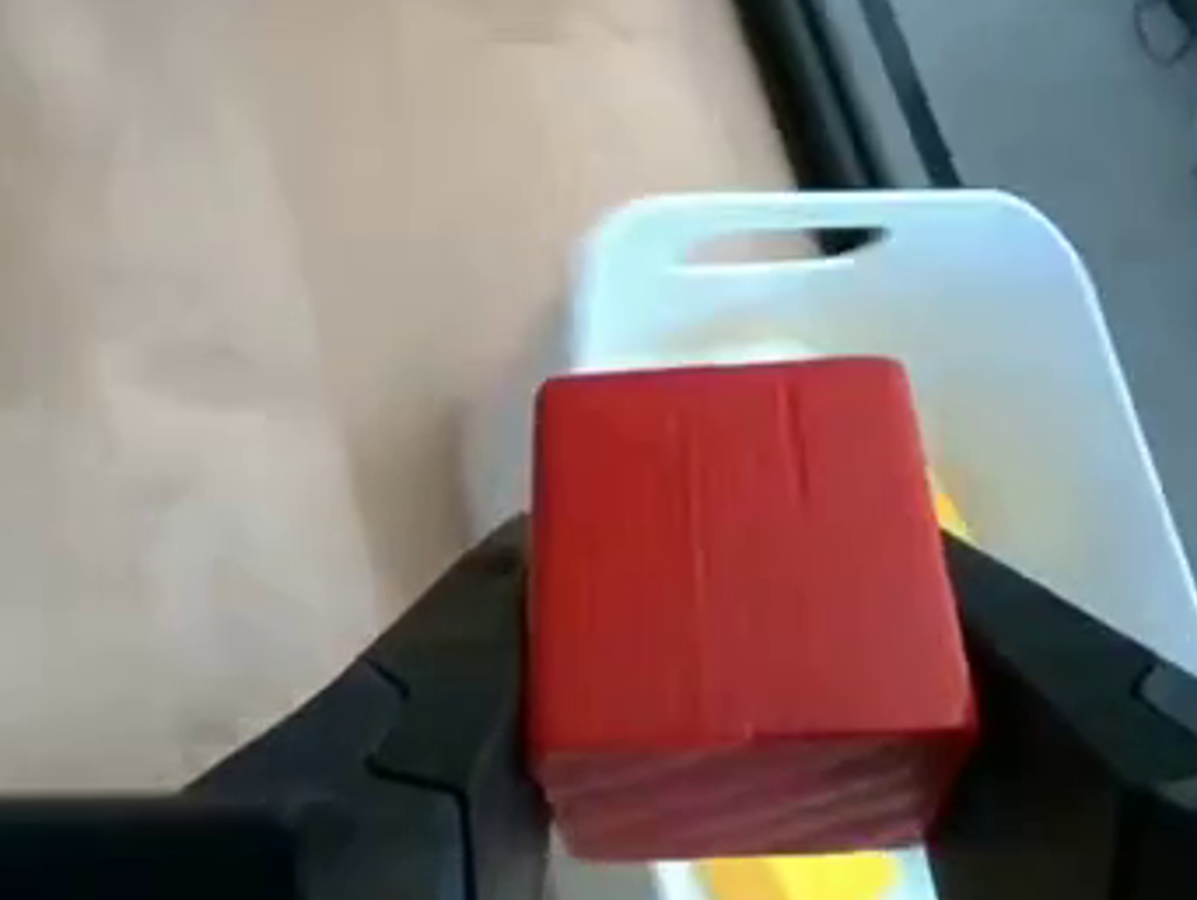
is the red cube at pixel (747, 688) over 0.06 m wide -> no
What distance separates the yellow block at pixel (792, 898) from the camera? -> 22.8 cm
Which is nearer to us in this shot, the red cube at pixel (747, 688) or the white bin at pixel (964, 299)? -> the red cube
